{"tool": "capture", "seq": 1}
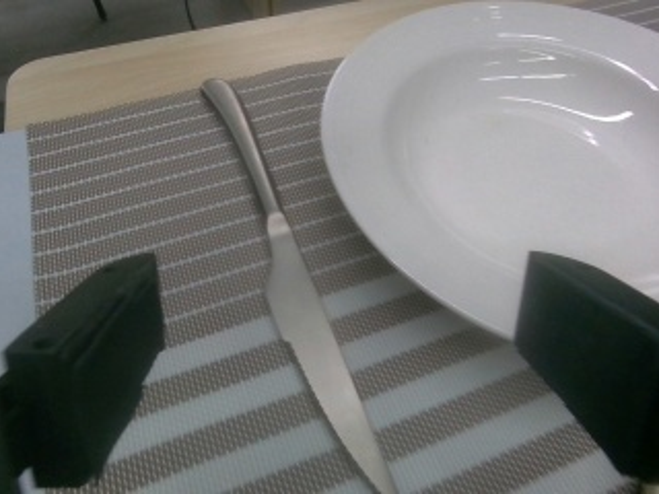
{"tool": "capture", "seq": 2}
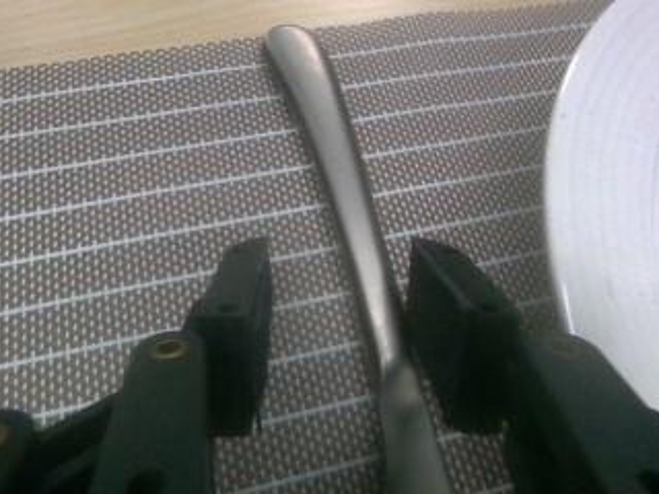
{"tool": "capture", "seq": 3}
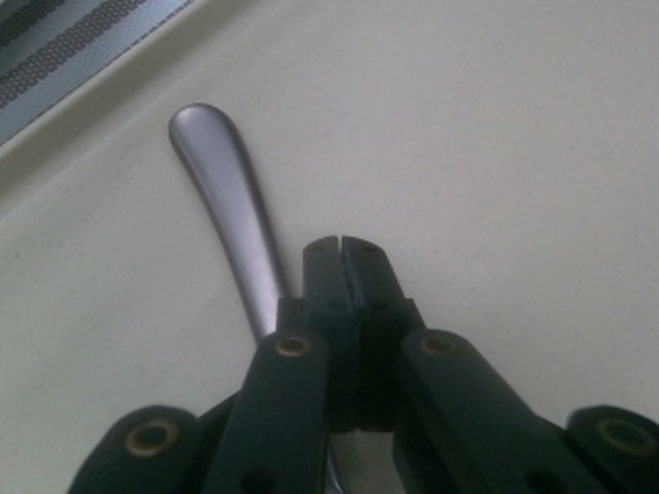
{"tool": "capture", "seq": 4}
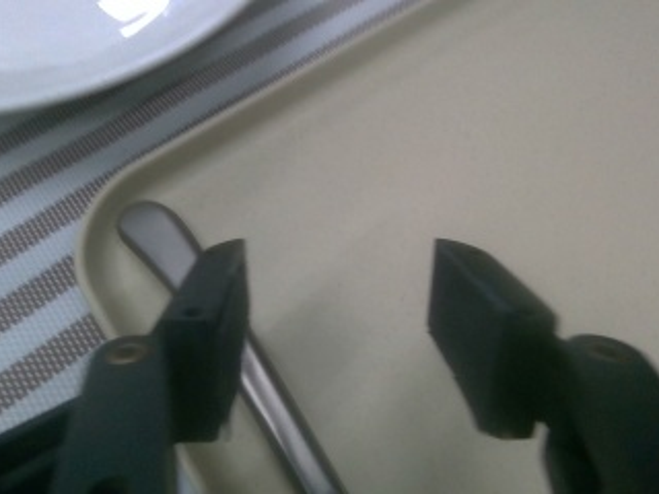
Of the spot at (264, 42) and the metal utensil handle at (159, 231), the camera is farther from the spot at (264, 42).
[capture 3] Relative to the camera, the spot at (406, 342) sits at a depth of 7 centimetres.
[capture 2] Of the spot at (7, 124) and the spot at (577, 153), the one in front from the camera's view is the spot at (577, 153).
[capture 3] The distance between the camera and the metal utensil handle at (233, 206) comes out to 12 centimetres.
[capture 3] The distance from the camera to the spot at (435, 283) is 12 centimetres.
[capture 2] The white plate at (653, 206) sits 10 centimetres from the camera.
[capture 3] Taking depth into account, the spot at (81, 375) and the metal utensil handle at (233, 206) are 6 centimetres apart.
